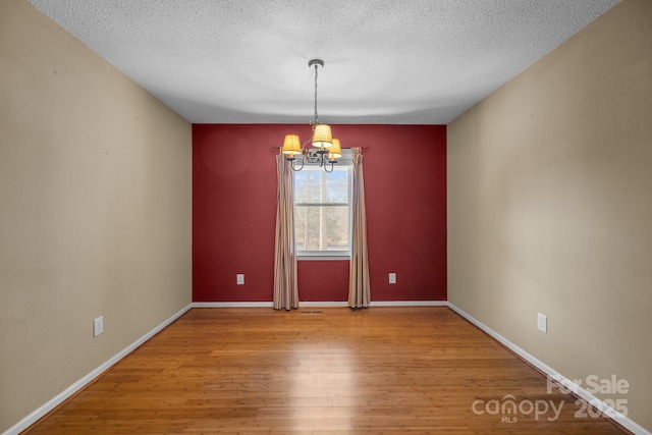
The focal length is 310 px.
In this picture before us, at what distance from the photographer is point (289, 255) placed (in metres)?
4.24

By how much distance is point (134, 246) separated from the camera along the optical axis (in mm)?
2938

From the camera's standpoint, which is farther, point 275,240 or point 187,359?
point 275,240

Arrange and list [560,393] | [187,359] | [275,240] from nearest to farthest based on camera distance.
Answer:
[560,393] → [187,359] → [275,240]

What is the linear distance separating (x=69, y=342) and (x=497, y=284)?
3.66 metres

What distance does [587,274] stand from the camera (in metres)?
2.10

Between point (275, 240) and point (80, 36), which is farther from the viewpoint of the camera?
point (275, 240)

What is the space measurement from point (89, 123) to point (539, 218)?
364 cm

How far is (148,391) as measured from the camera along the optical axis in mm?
2209

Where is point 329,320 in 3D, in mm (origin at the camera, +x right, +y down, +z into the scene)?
(43, 1240, 3742)

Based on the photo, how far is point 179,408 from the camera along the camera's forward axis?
202cm

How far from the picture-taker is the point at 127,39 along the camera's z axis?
225 cm

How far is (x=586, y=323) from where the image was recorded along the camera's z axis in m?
2.11

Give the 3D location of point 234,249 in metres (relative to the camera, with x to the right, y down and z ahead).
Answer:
(-1.26, 0.44, 4.30)

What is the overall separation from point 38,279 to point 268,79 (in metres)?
2.30

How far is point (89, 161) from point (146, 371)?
1.71 metres

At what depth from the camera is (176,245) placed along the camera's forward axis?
12.5 feet

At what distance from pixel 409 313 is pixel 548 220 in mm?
2093

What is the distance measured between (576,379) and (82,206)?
3.75 metres

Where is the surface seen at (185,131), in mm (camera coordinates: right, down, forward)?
(-1848, -1129, 4098)

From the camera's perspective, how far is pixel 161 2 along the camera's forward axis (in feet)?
6.14

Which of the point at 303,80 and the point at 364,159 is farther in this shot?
the point at 364,159

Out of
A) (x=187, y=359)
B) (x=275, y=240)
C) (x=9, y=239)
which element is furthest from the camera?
(x=275, y=240)
